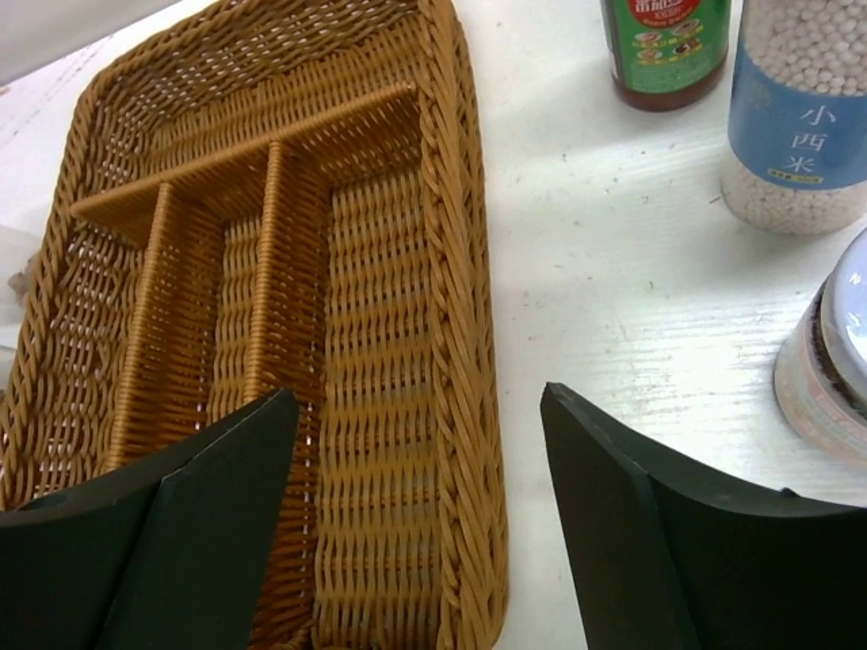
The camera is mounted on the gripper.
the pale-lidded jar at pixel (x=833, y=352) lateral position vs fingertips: 10.5 centimetres to the right
